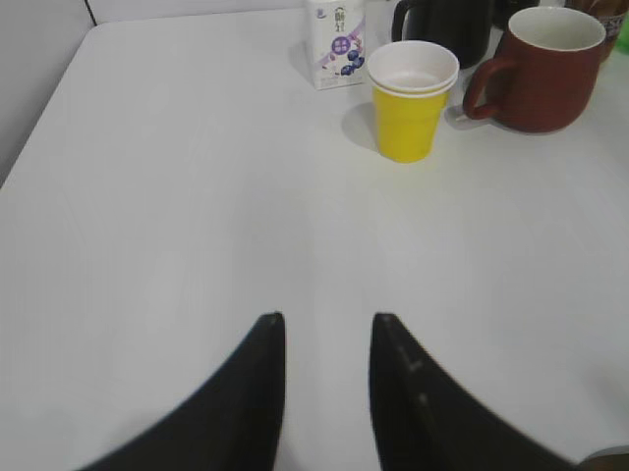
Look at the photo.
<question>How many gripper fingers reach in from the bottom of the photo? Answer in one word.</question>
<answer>Two</answer>
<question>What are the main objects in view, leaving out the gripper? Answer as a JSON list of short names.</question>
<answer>["yellow cup with white inside", "dark red mug", "black mug", "white carton with berry pictures"]</answer>
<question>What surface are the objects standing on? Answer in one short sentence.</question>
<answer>They are standing on a plain white tabletop.</answer>
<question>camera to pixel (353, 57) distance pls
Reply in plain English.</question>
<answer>0.494 m.</answer>
